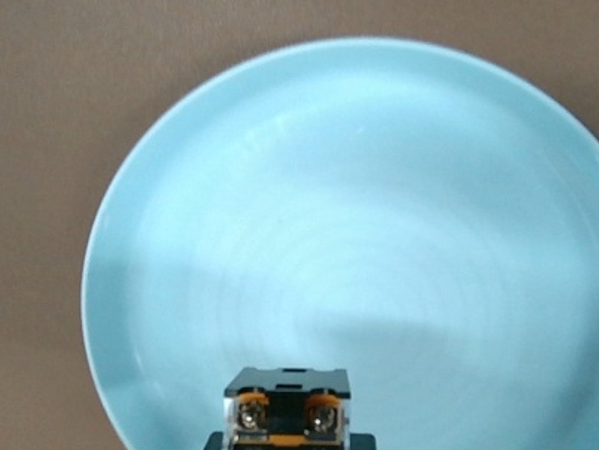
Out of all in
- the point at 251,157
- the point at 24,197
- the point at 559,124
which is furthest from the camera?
the point at 24,197

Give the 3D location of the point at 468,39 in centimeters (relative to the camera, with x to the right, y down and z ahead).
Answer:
(5.1, -5.6, 17.7)

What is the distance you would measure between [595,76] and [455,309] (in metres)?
0.084

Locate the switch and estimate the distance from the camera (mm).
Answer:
[286,446], 125 mm

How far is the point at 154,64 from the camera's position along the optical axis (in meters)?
0.192

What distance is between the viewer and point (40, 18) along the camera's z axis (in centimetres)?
19.5

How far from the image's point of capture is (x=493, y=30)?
0.175m

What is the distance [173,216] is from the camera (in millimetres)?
194

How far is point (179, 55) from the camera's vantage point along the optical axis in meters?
0.191

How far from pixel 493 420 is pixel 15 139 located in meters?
0.193

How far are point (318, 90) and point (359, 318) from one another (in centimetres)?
7.6

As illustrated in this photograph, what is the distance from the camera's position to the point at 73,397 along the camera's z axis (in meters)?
0.225

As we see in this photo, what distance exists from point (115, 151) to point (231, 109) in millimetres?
47

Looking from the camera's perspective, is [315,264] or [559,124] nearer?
[559,124]

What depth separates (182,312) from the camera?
0.203 m

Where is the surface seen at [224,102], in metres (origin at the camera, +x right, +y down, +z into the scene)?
(-0.022, -0.037, 0.179)

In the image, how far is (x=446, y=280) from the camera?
0.189 metres

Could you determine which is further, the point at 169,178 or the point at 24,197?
the point at 24,197
